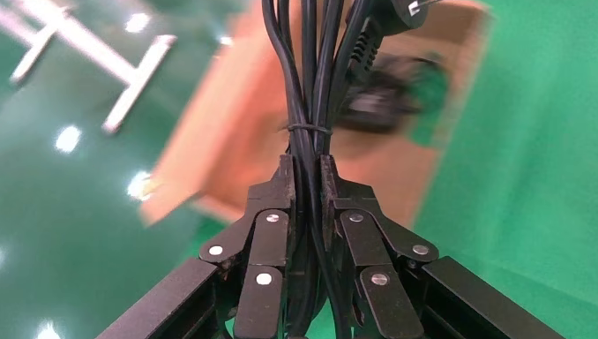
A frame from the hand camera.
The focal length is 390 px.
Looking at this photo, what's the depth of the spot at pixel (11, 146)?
Somewhere near 56.1 centimetres.

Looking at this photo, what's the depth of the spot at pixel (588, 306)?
Somewhere near 26.9 centimetres.

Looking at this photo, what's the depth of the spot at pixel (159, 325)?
Somewhere near 8.1 centimetres.

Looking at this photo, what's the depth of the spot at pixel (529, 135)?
Somewhere near 31.6 centimetres.

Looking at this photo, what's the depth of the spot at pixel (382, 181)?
Somewhere near 34.0 centimetres.

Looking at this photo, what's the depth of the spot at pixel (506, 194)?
Somewhere near 30.7 centimetres.

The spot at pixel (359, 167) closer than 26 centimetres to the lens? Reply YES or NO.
NO

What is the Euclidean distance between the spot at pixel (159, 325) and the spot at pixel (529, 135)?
32.6 centimetres or so.

